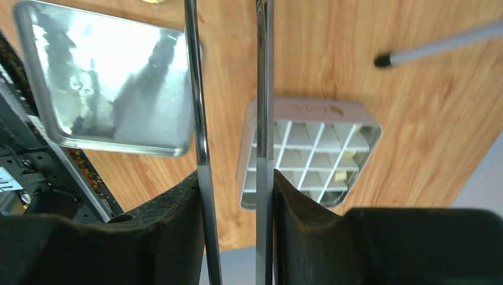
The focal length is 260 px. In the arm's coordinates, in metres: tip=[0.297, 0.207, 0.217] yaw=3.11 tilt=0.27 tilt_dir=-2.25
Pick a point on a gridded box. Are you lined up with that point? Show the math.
Gridded box: at (327, 130)
Spot straight below the gripper: (238, 171)
Error right in the image ≈ 0.145 m
Error up in the image ≈ -0.107 m, after correcting for the viewing angle (in raw pixels, the point is above the landing spot)
Image right, in the arm's axes = (cos(yaw), sin(yaw)) = (cos(3.11), sin(3.11)) = (-1.000, 0.032)
Image up, in the arm's axes = (-sin(yaw), cos(yaw)) = (-0.032, -1.000)
Move = error right × image right + error up × image up = 0.145 × (-1.000, 0.032) + (-0.107) × (-0.032, -1.000) = (-0.142, 0.112) m
Target = tip + move = (0.297, 0.207) + (-0.142, 0.112) = (0.155, 0.319) m
Distance to move = √((-0.142)² + 0.112²) = 0.181 m
Lined up (within 0.02 m)? 0.181 ≥ 0.02, so no
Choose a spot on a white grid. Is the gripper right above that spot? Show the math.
White grid: at (318, 148)
Spot straight below the gripper: (238, 171)
Error right in the image ≈ 0.127 m
Error up in the image ≈ -0.121 m, after correcting for the viewing angle (in raw pixels, the point is above the landing spot)
Image right, in the arm's axes = (cos(yaw), sin(yaw)) = (cos(3.11), sin(3.11)) = (-1.000, 0.032)
Image up, in the arm's axes = (-sin(yaw), cos(yaw)) = (-0.032, -1.000)
Move = error right × image right + error up × image up = 0.127 × (-1.000, 0.032) + (-0.121) × (-0.032, -1.000) = (-0.123, 0.125) m
Target = tip + move = (0.297, 0.207) + (-0.123, 0.125) = (0.174, 0.332) m
Distance to move = √((-0.123)² + 0.125²) = 0.175 m
Lined up (within 0.02 m)? 0.175 ≥ 0.02, so no
